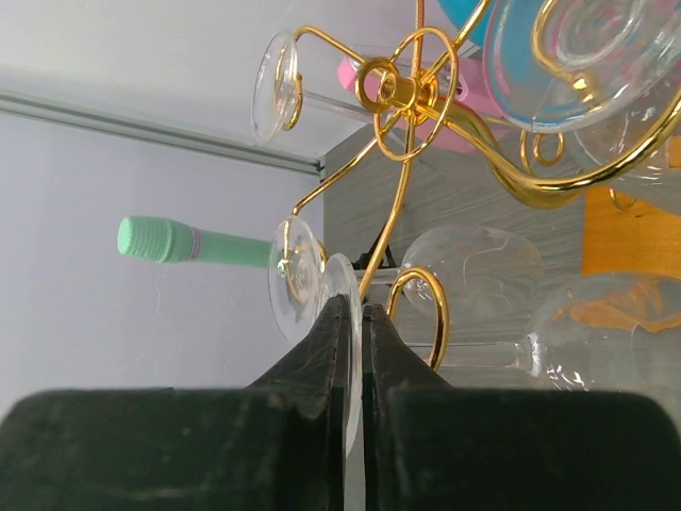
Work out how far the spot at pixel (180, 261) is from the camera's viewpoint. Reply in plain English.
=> The distance from the camera to the spot at pixel (180, 261) is 467 mm.
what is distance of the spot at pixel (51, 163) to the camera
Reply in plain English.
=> The picture puts the spot at pixel (51, 163) at a depth of 791 mm.
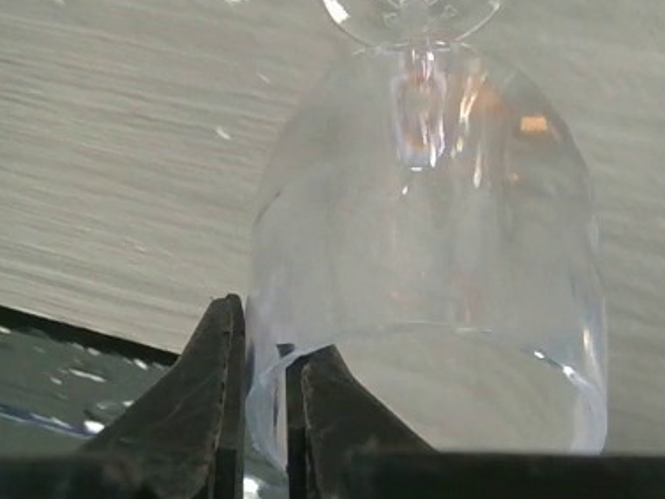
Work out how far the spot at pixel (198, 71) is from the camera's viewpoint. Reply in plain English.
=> The distance from the camera to the spot at pixel (198, 71) is 335 mm.
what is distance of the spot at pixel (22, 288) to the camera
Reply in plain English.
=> The picture puts the spot at pixel (22, 288) at a depth of 404 mm.
